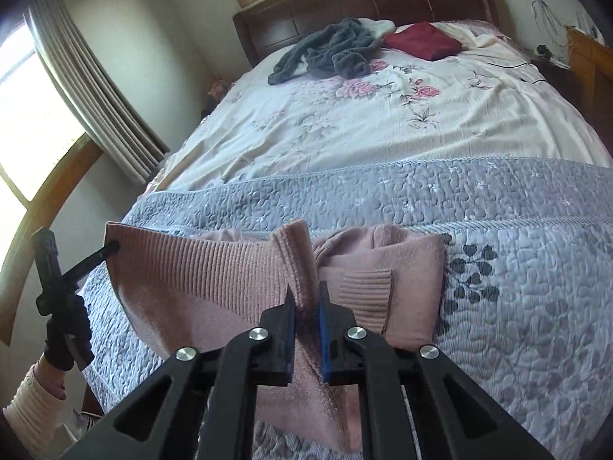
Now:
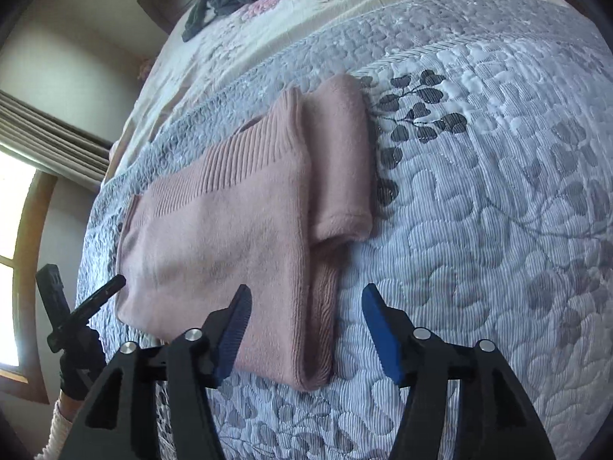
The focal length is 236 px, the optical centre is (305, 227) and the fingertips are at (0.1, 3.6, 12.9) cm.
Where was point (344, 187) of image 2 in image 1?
[418, 322]
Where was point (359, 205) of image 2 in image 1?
[424, 334]
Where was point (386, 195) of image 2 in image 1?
[441, 329]
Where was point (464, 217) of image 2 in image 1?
[479, 352]
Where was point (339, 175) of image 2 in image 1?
[416, 311]
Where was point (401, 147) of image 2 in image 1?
[458, 302]
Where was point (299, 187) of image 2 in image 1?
[386, 312]
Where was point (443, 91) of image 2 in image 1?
[493, 266]
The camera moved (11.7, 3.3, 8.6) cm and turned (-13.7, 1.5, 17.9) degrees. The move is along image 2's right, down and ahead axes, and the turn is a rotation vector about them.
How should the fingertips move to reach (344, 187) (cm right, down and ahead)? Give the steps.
Match in image 1: (418, 322)
Lens distortion: too large to triangulate
Estimated depth ≈ 15.5 cm
Right of the camera = (x - centre x) * depth / focal length = (344 - 305) * 15.5 / 236 = 2.6 cm
Down from the camera = (y - centre y) * depth / focal length = (187 - 227) * 15.5 / 236 = -2.6 cm
Offset = (right, down, depth) - fingertips = (2.6, -2.6, 15.5) - (0.1, 3.6, 12.9) = (2.5, -6.2, 2.6) cm
Between the fingers? no
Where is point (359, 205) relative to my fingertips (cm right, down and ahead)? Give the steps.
Match in image 1: (424, 334)
Lens distortion: too large to triangulate
Estimated depth ≈ 14.7 cm
Right of the camera = (x - centre x) * depth / focal length = (359 - 305) * 14.7 / 236 = 3.4 cm
Down from the camera = (y - centre y) * depth / focal length = (205 - 227) * 14.7 / 236 = -1.4 cm
Offset = (right, down, depth) - fingertips = (3.4, -1.4, 14.7) - (0.1, 3.6, 12.9) = (3.3, -5.0, 1.8) cm
Between the fingers? no
